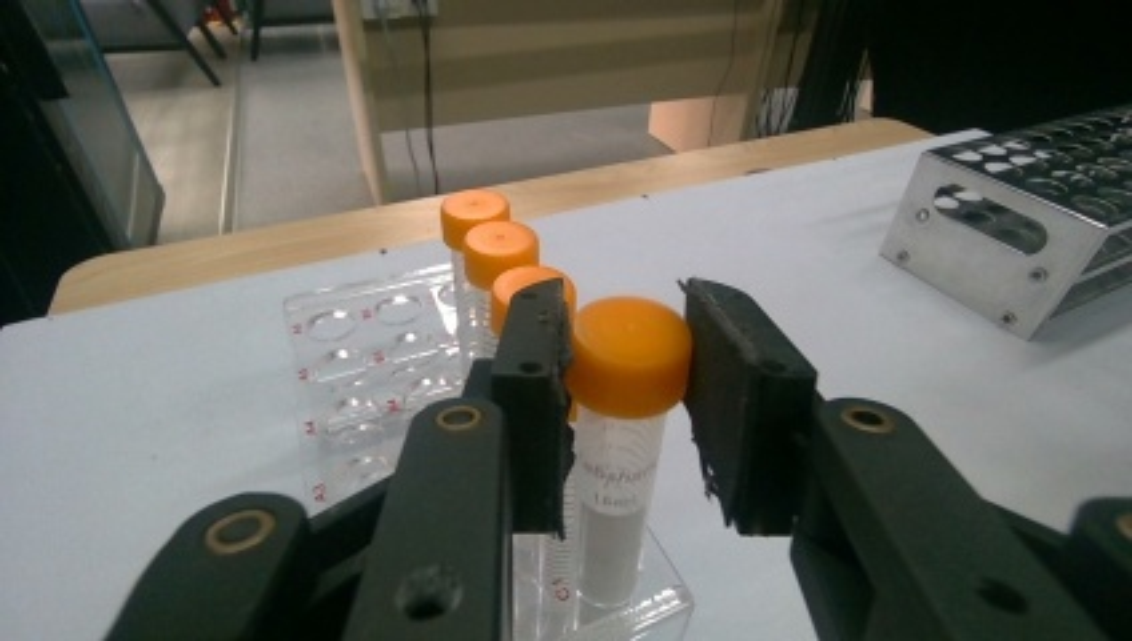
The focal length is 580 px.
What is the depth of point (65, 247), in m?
1.114
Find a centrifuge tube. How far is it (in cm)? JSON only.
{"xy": [626, 375], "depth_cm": 9.7}
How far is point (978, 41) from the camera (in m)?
1.121
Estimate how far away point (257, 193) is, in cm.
193.2
